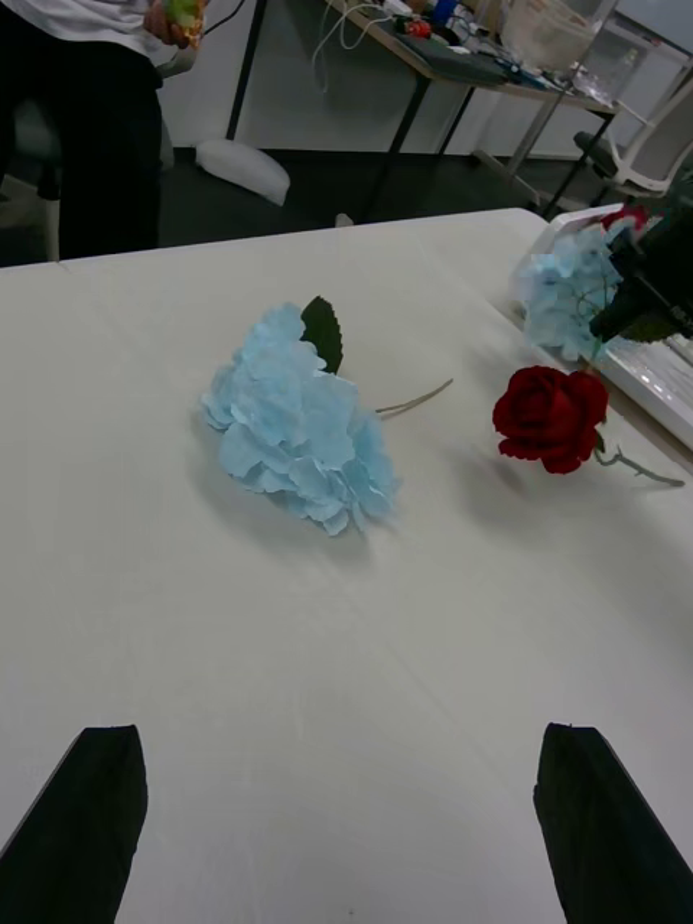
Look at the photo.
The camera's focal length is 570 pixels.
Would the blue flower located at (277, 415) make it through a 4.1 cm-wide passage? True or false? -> false
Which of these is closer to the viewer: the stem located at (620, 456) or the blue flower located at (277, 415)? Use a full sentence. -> Of the stem located at (620, 456) and the blue flower located at (277, 415), the camera is closer to the blue flower.
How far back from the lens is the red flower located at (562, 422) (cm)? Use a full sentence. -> The red flower located at (562, 422) appears at a camera distance of 44.0 cm.
